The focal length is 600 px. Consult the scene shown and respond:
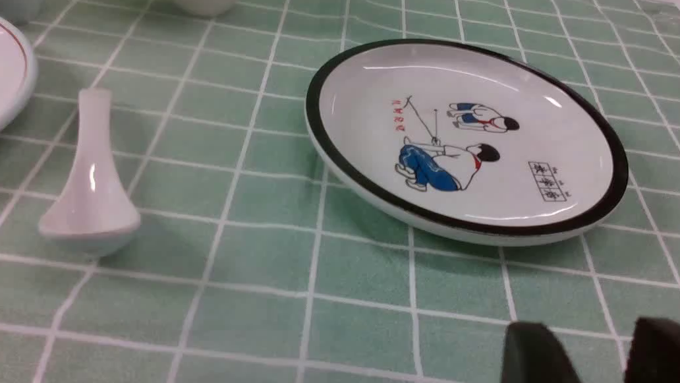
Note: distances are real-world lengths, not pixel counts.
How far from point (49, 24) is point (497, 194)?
313 millimetres

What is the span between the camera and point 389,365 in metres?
0.250

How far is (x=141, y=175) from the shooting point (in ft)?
1.043

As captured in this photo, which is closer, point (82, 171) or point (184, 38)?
point (82, 171)

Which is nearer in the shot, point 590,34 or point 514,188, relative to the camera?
point 514,188

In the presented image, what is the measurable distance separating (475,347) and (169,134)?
0.671ft

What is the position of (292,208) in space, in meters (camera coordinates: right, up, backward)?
(-0.025, -0.009, -0.313)

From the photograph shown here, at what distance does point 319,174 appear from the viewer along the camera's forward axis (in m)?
0.336

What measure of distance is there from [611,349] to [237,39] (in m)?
0.315

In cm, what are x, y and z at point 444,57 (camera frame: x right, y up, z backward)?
(7.4, 9.5, -42.4)

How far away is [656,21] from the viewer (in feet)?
1.867

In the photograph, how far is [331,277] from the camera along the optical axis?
0.924 feet

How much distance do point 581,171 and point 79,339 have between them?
0.926 feet

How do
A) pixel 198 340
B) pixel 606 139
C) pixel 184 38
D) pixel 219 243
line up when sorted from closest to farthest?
pixel 198 340, pixel 219 243, pixel 606 139, pixel 184 38

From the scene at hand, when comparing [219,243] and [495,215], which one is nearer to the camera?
[219,243]

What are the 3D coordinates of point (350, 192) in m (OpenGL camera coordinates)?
(0.006, 0.000, -0.329)

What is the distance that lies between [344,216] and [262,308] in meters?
0.073

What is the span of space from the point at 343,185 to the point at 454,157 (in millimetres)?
74

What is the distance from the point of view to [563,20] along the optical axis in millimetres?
540

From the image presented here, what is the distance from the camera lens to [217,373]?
0.238m

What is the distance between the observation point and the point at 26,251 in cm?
27.1

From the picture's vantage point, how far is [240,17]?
1.503 feet

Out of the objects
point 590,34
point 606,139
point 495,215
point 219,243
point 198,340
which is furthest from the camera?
point 590,34
